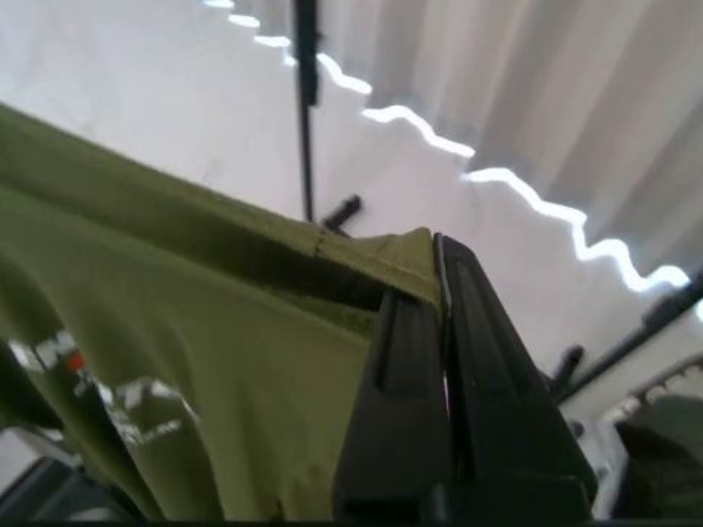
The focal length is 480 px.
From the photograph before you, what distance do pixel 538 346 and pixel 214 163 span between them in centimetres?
105.6

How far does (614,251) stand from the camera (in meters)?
1.331

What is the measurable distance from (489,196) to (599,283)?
40.7 centimetres

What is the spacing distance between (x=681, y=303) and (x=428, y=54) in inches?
42.92

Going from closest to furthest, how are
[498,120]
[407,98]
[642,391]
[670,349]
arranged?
[642,391] < [670,349] < [498,120] < [407,98]

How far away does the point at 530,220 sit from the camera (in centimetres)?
139.0

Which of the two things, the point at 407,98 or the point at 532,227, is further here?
the point at 407,98

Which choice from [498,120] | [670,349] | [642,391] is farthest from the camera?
[498,120]

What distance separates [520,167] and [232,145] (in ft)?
2.938

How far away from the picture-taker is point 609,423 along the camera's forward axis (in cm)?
59.6

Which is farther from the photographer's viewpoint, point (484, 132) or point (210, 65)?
point (210, 65)

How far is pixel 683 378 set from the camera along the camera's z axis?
598 mm

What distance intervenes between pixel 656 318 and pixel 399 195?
871mm

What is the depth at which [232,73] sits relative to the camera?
65.67 inches

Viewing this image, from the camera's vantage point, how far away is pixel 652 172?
3.659ft

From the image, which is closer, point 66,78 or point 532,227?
point 532,227

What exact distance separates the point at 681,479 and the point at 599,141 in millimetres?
821

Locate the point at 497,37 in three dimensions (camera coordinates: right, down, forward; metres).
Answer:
(0.385, -0.602, 1.231)

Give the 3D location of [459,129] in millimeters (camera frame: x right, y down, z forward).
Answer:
(344, -430, 1505)

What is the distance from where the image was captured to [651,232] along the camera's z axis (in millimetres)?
1228

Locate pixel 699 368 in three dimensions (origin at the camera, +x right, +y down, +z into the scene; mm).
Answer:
(464, 140, 594)

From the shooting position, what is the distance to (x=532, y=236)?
4.458ft

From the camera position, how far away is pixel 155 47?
1.719 meters
